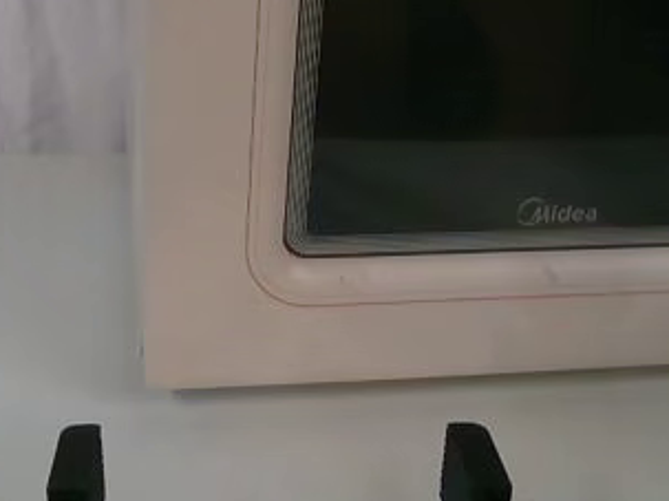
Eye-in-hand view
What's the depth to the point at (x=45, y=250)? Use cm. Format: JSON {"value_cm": 48.4}
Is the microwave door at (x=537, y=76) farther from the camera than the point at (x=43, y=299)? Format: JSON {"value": false}
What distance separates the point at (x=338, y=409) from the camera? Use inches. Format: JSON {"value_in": 15.1}
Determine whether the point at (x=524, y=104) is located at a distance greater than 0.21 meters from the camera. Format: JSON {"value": true}
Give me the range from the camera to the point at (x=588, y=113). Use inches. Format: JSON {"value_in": 13.8}
